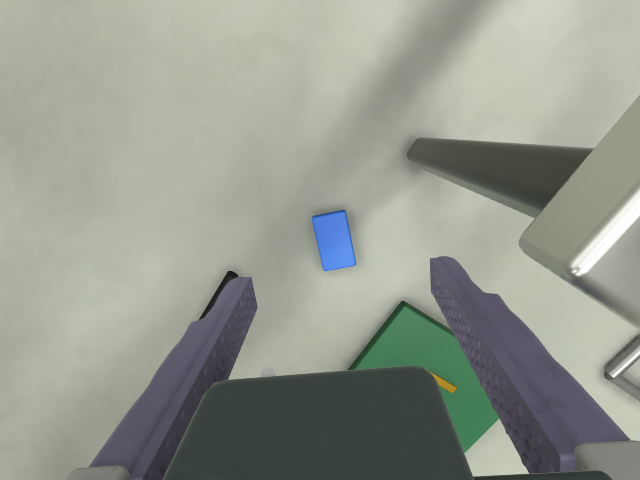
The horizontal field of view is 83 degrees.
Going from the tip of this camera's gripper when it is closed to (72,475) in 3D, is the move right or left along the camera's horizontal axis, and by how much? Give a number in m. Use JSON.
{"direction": "left", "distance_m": 0.059}

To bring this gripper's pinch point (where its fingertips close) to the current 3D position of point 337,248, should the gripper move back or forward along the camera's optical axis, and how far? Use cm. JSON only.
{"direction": "forward", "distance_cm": 10.6}

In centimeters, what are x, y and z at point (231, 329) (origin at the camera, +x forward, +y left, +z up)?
(13.2, 3.2, -3.3)

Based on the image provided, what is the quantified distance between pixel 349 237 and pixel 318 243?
2.4 centimetres

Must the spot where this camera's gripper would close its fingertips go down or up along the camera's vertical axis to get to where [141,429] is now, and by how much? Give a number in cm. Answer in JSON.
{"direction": "down", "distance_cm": 2.4}

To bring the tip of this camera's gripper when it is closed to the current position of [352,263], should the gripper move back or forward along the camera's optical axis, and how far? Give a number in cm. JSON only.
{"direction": "forward", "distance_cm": 10.9}

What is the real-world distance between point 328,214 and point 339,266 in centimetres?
4.2

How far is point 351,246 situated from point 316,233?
2.8 centimetres

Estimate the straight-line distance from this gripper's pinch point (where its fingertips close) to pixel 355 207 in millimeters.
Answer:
115

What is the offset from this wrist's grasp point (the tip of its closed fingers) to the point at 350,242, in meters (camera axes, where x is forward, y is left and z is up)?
(0.104, -0.013, 0.018)

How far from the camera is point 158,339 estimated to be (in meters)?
0.31

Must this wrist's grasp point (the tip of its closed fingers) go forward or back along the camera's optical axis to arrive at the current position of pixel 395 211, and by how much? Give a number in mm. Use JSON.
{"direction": "forward", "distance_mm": 104}

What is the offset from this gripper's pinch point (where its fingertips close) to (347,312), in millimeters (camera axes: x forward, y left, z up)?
(130, -13, -39)

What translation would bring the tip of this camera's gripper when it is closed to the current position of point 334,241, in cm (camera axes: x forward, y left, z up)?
(10.5, -0.1, 1.9)

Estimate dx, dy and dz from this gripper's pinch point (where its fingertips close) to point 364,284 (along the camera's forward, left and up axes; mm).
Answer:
(122, -26, -15)

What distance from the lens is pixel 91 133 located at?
0.26m

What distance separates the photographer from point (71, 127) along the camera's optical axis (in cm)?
26.3

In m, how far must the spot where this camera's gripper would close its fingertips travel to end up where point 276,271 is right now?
0.13

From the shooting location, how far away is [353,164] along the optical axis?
26.3 centimetres

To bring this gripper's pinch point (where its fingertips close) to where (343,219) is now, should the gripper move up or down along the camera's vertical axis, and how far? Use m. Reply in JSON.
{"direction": "up", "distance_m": 0.035}
